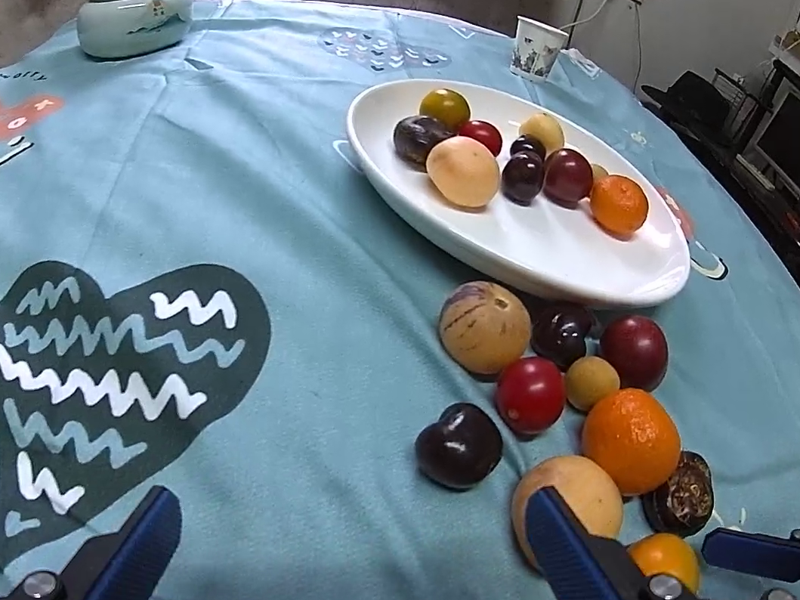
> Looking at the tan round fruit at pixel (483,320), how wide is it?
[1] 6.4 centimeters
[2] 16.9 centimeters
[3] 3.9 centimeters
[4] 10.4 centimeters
[3]
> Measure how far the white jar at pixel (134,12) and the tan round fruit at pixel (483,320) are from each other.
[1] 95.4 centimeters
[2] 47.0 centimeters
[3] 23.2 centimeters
[2]
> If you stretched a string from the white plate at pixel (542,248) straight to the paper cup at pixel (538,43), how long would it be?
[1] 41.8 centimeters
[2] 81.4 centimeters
[1]
